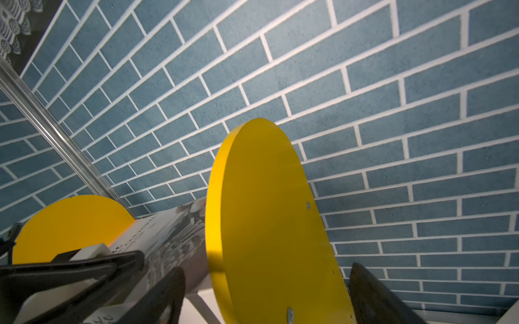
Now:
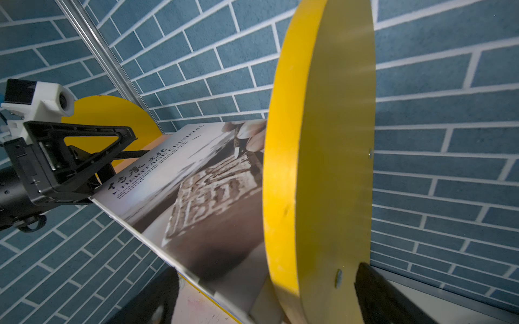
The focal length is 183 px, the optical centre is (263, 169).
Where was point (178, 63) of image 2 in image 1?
[148, 155]
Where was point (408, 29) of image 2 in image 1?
[311, 117]
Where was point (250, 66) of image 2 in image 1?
[211, 150]
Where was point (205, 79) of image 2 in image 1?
[174, 165]
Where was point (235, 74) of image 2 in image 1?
[199, 157]
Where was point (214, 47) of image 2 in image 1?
[179, 140]
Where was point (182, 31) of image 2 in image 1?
[151, 132]
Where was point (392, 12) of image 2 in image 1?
[298, 109]
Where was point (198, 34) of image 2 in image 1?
[165, 133]
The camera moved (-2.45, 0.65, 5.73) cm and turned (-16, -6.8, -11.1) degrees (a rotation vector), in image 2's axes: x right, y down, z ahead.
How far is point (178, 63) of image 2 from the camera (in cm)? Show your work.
Match in image 1: (148, 155)
Lens distortion: small, but non-square pixels can throw off triangulation
Depth by eye ~ 40.2 cm
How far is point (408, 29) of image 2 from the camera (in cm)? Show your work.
Match in image 1: (311, 117)
Lens distortion: small, but non-square pixels can throw off triangulation
Depth by eye ~ 20.6 cm
